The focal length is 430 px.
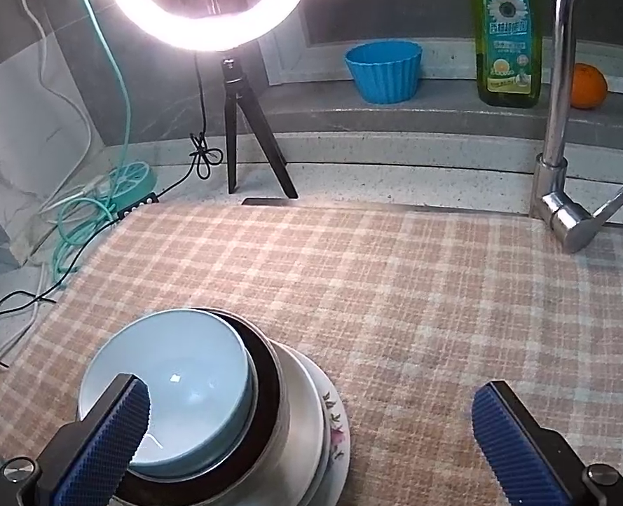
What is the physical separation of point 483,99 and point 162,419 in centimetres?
54.7

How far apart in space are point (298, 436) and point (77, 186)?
0.712m

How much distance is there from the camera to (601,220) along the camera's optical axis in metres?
0.357

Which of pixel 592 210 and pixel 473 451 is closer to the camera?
pixel 473 451

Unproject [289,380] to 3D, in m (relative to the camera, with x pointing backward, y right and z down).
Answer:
(-0.299, -0.015, 0.090)

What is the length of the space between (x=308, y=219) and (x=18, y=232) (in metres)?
0.536

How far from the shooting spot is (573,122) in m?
0.480

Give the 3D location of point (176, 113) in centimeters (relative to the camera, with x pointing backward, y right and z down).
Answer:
(-70.1, -23.3, -24.4)

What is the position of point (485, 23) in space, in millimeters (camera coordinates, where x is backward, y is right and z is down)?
(-450, 215, -285)

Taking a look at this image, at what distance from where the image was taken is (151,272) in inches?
19.74

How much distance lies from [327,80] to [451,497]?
2.100ft

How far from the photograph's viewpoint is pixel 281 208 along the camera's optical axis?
1.798 feet

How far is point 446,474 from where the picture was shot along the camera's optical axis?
0.270 m

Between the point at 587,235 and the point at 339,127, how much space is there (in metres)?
0.380

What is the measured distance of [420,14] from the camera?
22.94 inches

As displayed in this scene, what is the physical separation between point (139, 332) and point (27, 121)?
61.9 cm

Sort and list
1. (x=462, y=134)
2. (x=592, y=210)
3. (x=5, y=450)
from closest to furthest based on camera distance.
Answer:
1. (x=5, y=450)
2. (x=592, y=210)
3. (x=462, y=134)

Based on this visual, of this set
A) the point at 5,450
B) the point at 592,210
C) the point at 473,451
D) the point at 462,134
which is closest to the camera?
the point at 473,451

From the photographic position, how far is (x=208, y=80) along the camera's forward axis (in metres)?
0.638

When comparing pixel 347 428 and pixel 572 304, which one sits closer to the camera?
pixel 347 428

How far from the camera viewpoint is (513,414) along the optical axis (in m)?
0.092

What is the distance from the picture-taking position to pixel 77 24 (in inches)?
24.27

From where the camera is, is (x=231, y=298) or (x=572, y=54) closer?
(x=572, y=54)
